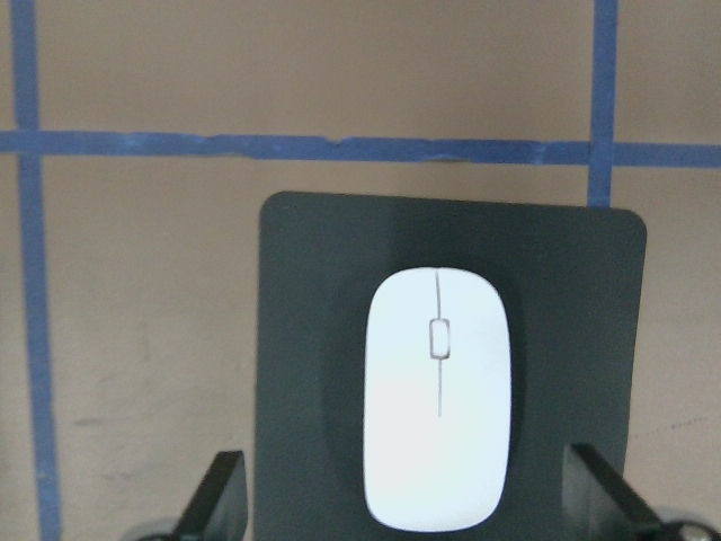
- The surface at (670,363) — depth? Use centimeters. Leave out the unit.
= 22.6
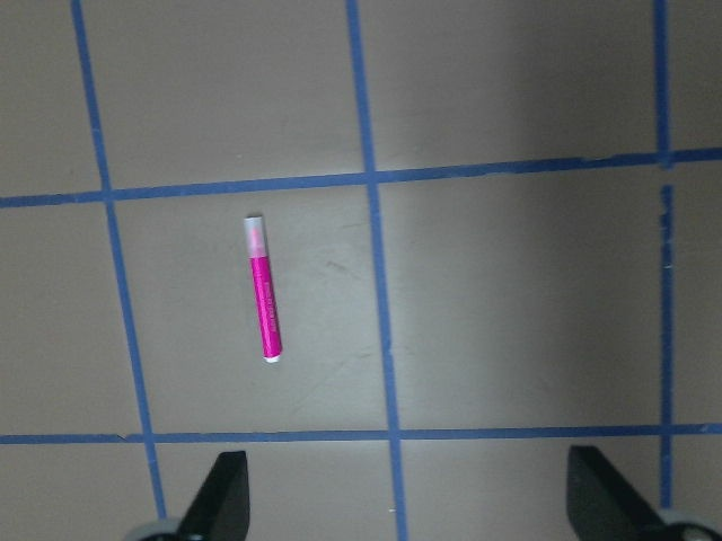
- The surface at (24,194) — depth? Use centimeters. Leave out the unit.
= 43.5
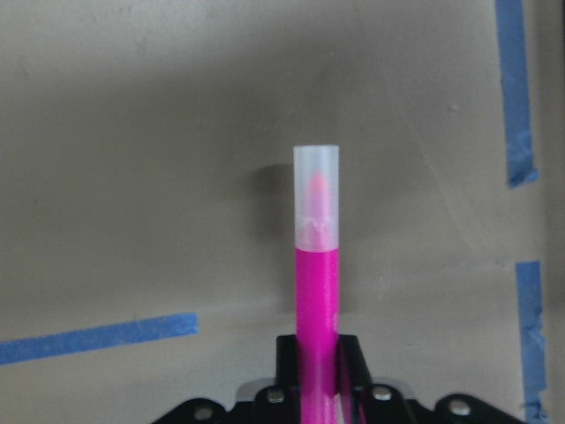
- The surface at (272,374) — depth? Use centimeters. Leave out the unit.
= 17.3
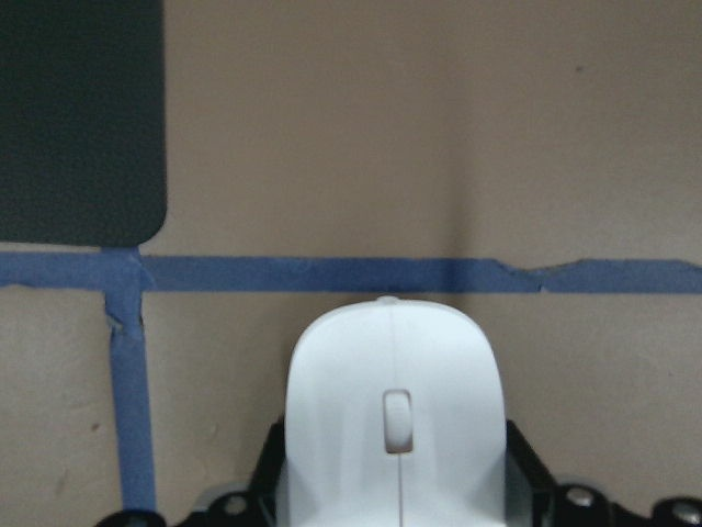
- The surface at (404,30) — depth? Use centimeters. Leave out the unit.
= 12.7
